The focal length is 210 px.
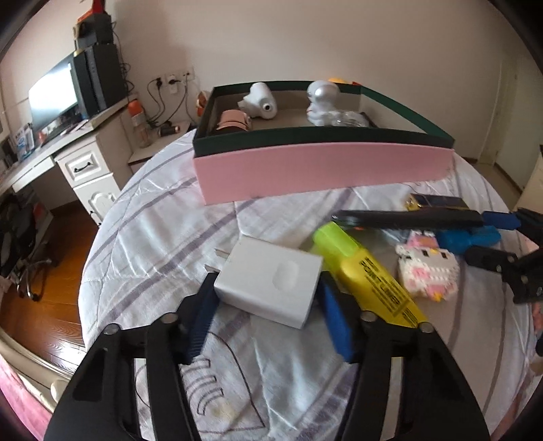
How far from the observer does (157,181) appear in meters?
0.193

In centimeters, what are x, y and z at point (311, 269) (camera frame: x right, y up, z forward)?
(2.3, -2.3, 10.2)

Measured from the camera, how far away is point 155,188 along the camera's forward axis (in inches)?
7.25

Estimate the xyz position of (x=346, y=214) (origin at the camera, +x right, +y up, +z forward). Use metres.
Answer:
(0.048, 0.005, 0.120)

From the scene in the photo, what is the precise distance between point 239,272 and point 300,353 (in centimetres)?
5.2

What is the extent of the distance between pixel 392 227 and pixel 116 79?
1.261m

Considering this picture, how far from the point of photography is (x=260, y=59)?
906mm

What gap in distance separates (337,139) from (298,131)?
0.106ft

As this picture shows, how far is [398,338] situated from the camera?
6.1 cm

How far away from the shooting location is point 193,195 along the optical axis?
0.175 meters

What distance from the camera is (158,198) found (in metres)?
0.172

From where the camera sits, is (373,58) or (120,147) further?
(373,58)

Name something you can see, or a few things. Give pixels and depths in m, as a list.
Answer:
- white charger (272,282): 0.099 m

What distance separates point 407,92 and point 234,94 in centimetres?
161.5

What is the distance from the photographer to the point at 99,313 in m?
0.097

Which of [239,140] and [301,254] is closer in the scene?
[301,254]

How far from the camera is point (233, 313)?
0.343 ft

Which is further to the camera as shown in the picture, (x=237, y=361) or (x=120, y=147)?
(x=120, y=147)
